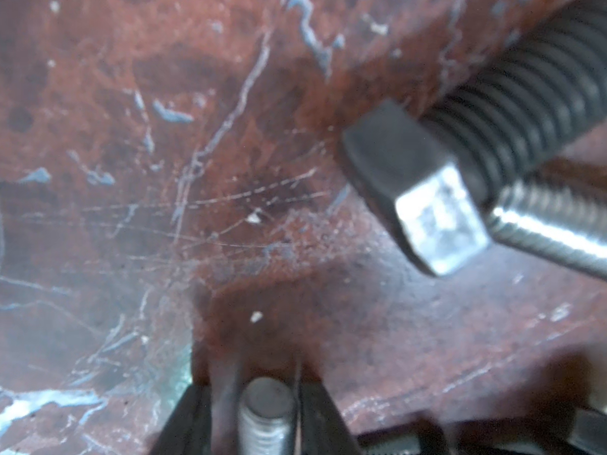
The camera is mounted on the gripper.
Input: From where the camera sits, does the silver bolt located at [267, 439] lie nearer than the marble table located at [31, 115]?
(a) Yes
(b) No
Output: (b)
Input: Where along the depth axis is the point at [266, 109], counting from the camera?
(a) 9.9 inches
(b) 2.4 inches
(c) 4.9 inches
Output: (b)
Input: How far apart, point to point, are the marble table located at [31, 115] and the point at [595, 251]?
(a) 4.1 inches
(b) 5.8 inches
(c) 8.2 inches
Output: (a)
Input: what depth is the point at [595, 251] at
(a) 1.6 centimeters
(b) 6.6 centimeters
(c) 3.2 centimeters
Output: (b)
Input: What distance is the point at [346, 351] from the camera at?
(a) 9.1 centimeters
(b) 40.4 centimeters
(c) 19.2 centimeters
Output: (a)
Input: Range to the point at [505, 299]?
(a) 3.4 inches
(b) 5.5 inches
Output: (a)
